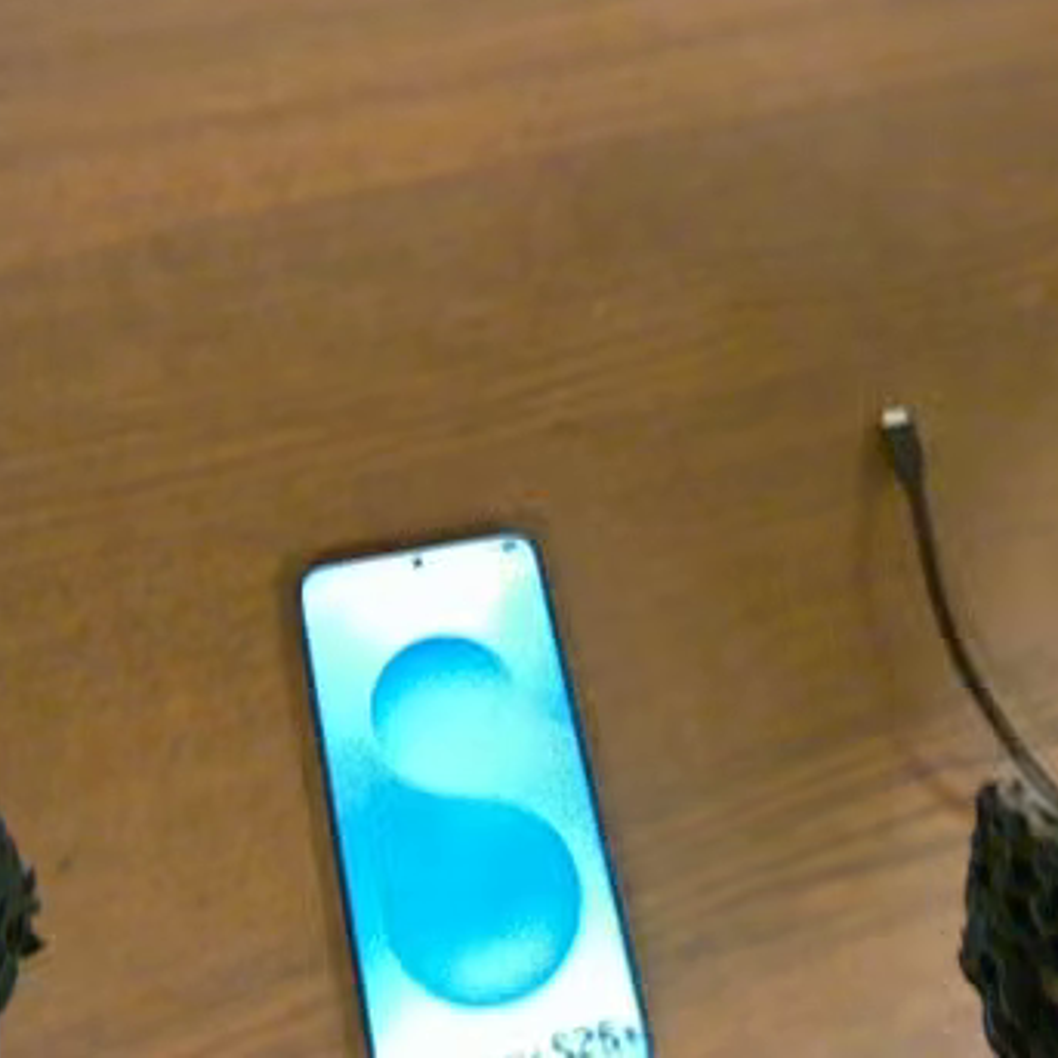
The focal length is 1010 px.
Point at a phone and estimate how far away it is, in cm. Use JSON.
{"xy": [488, 945], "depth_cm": 27.6}
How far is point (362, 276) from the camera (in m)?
0.34
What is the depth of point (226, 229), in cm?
34.5
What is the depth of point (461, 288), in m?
0.35
